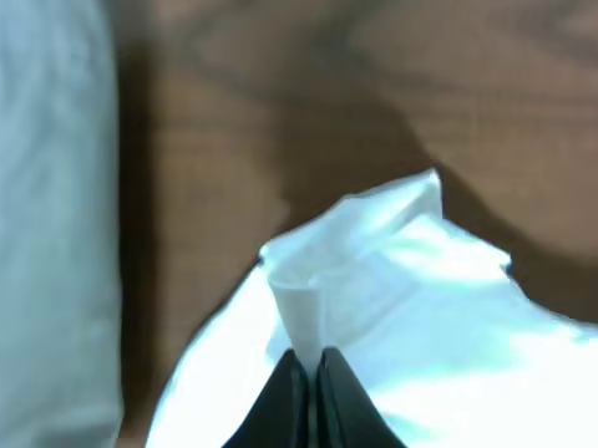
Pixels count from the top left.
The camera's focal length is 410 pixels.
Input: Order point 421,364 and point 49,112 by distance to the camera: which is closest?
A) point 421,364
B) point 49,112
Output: B)
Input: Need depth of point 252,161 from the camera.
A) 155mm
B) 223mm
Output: B)
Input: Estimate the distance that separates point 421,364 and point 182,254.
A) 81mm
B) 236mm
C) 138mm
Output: C)
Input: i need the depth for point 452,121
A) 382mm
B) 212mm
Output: B)
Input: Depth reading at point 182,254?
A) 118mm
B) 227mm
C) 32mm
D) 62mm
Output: B)
